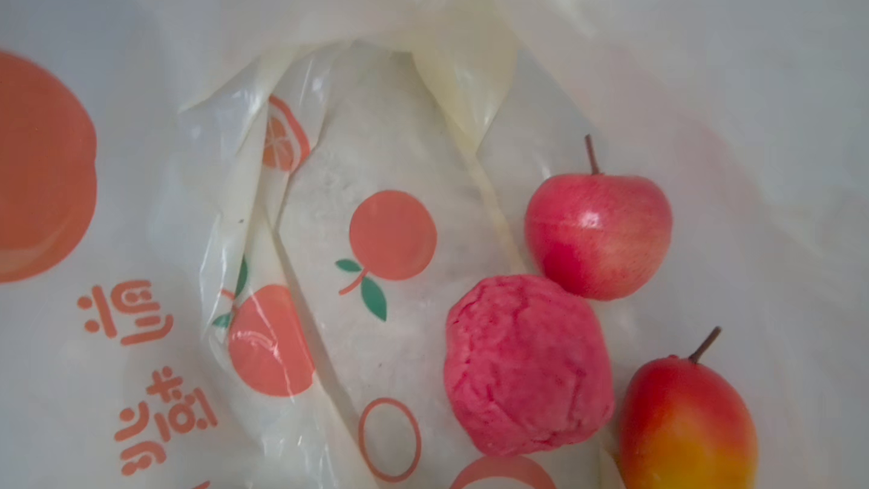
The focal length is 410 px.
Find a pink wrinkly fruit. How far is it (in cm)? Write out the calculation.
Location: (526, 366)
Edges: (443, 372), (608, 354)
Apparent size = √((608 − 443)² + (372 − 354)²) = 166 px
Real size ≈ 6.2 cm
Distance from the camera = focal length × real size ÷ apparent size = 410 × 6.2 ÷ 166 = 15.3 cm
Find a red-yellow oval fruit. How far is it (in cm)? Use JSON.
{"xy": [689, 460], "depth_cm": 18.3}
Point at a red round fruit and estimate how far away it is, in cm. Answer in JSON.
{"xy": [599, 236], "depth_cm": 19.3}
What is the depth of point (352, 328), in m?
0.194
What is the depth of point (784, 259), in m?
0.270
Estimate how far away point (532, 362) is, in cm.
14.6
